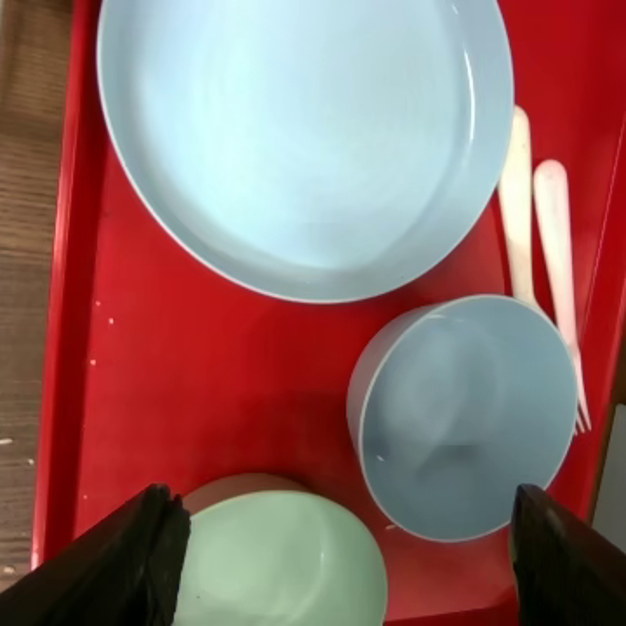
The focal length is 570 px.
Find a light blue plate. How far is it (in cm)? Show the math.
Position in the image: (306, 113)
Edges: (117, 151), (505, 151)
Size in pixels = 505 - 117 = 388 px
Actual size ≈ 17.7 cm
Depth = focal length · actual size / size in pixels = 570 · 17.7 / 388 = 26.0 cm
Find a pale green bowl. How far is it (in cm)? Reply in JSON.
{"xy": [284, 557], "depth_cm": 28.1}
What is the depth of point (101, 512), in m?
0.253
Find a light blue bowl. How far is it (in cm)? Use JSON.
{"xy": [461, 393], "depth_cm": 30.8}
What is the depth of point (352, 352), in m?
0.286
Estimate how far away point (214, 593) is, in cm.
27.4
